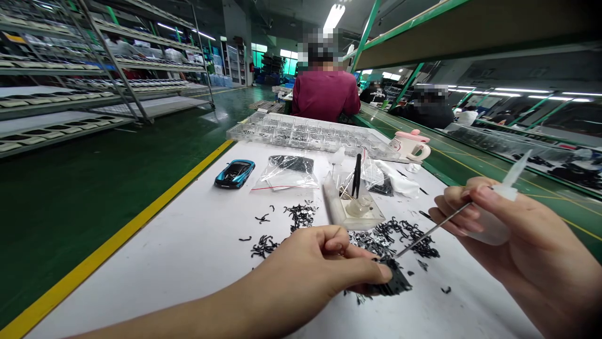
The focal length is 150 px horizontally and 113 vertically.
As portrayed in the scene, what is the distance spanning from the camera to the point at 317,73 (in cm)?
101.5

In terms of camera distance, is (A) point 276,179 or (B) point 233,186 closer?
(B) point 233,186

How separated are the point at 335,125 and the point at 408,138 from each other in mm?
297

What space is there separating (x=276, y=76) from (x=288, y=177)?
1004.0cm

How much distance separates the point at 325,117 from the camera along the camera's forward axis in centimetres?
110.0

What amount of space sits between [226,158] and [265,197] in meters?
0.161

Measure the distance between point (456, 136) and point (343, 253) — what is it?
1.515m

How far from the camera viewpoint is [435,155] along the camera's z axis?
0.686 m

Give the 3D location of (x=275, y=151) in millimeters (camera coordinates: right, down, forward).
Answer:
(-87, -65, 408)

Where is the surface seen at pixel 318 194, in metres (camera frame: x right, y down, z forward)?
(0.021, 0.063, 0.286)

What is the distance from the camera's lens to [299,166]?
0.338 m

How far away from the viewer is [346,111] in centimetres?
120.7

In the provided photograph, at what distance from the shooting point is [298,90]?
1030 millimetres

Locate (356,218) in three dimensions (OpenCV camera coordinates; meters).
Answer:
(0.072, 0.094, 0.215)

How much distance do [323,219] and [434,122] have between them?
6.197 feet

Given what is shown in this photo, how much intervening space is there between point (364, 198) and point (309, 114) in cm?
104.2

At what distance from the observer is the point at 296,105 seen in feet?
3.584

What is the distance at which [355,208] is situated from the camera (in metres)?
0.216

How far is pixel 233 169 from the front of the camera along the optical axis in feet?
0.910
